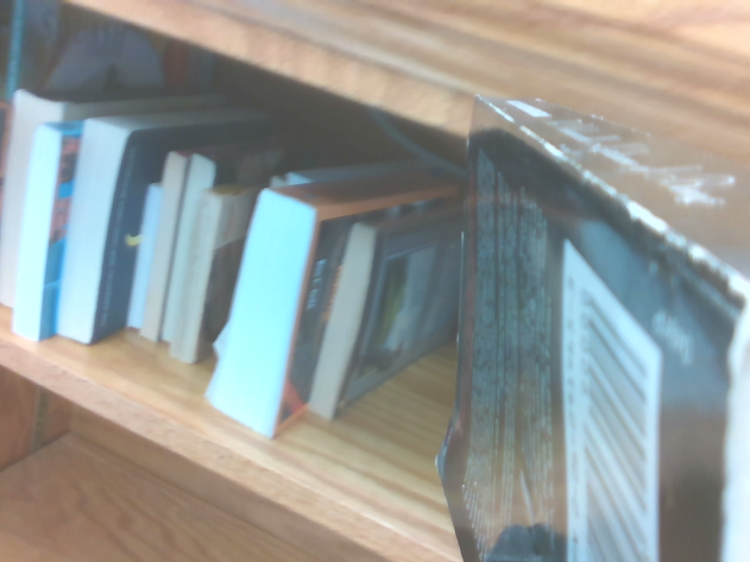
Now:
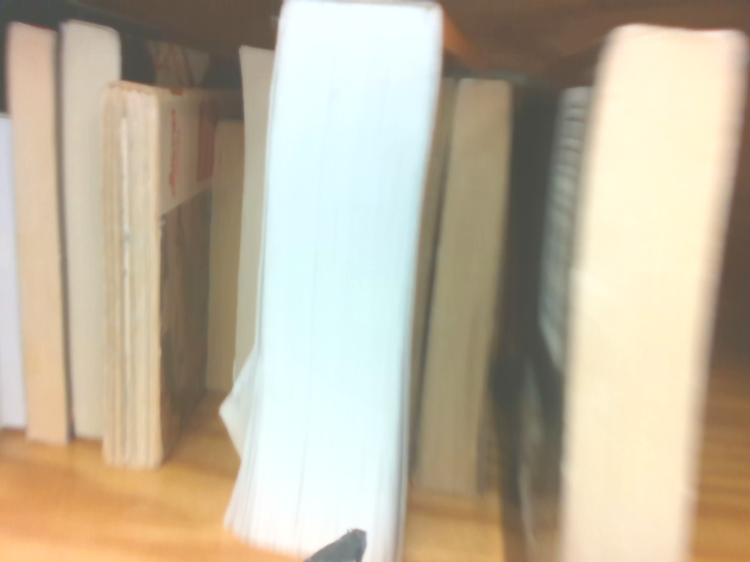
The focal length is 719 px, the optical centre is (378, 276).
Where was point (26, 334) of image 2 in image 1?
[149, 287]
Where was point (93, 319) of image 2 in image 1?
[178, 288]
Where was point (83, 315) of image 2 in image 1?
[175, 285]
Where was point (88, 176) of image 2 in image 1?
[189, 224]
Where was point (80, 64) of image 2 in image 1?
[195, 174]
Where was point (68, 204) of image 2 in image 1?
[178, 234]
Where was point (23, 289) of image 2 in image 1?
[151, 266]
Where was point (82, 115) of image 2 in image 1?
[192, 197]
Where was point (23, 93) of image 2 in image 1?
[168, 181]
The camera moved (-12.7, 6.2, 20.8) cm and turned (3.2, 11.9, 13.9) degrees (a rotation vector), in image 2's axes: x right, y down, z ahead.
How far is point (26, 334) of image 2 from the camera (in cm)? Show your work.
In image 1: (149, 287)
Lens distortion: small
Without the rotation = (149, 287) rotated by (-3.2, -11.9, -13.9) degrees = (-14, 409)
Parallax in y = 409 - 334 = 75 px
Pixels from centre = 409 - 276 = 133 px
Depth = (focal length × move down - pixels from centre × move ahead) / parallax = (719 × 6.2 - 133 × 20.8) / 75 = (4457.8 - 2766.4) / 75 = 1691.4 / 75 = 22.6 cm
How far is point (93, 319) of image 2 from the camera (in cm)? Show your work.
In image 1: (178, 288)
Lens distortion: small
Without the rotation = (178, 288) rotated by (-3.2, -11.9, -13.9) degrees = (20, 402)
Parallax in y = 402 - 319 = 83 px
Pixels from centre = 402 - 276 = 126 px
Depth = (focal length × move down - pixels from centre × move ahead) / parallax = (719 × 6.2 - 126 × 20.8) / 83 = (4457.8 - 2620.8) / 83 = 1837 / 83 = 22.1 cm
